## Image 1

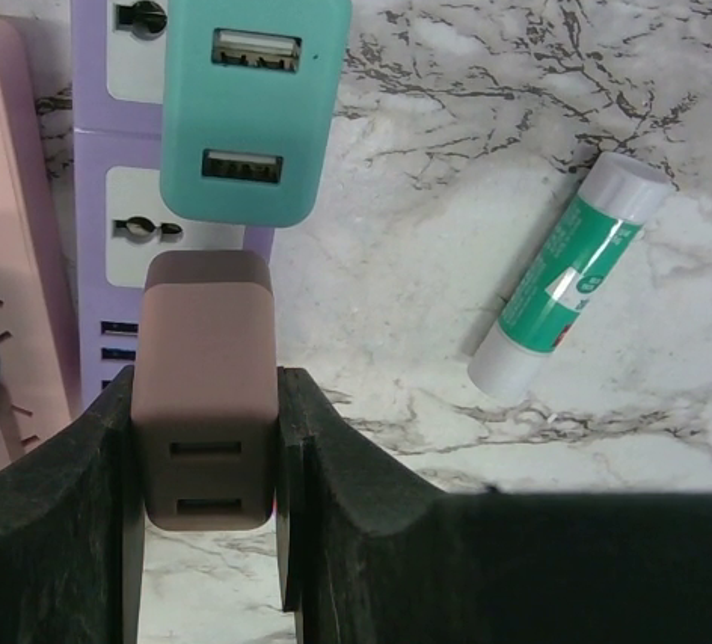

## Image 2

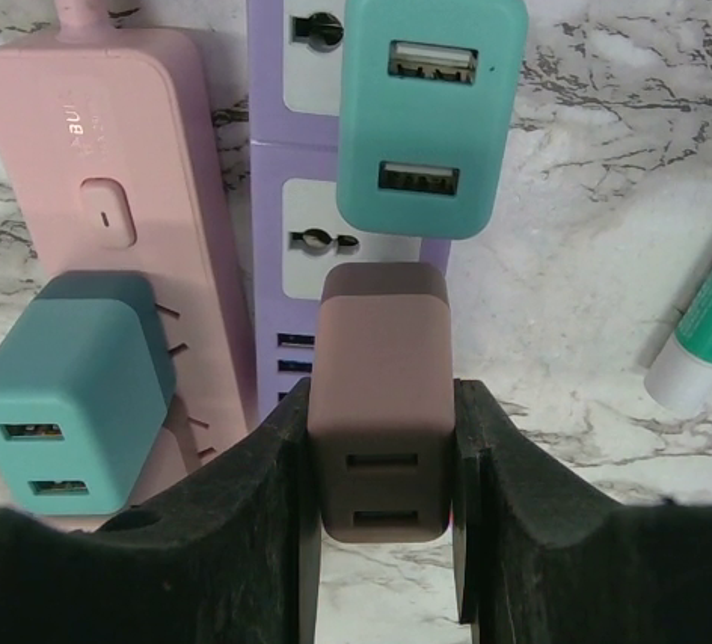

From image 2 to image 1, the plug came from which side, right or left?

Right

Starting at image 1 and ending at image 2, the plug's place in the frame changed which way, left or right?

Right

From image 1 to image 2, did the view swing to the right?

No

